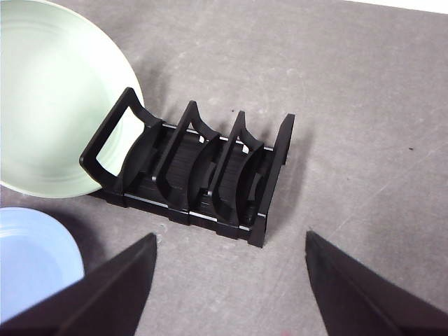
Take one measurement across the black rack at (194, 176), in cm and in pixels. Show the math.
Actual size ≈ 18.7 cm
Edges: (96, 131), (276, 180)
Size in pixels = √((276 - 96)² + (180 - 131)²) = 187 px
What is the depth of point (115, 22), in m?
0.542
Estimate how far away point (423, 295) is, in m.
0.295
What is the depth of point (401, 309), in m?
0.071
